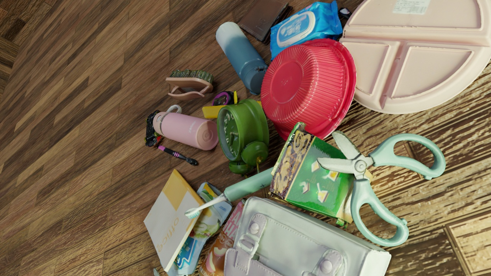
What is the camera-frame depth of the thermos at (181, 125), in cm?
81.6
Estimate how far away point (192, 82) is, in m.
0.84
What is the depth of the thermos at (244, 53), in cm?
77.5
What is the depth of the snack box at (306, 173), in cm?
50.6
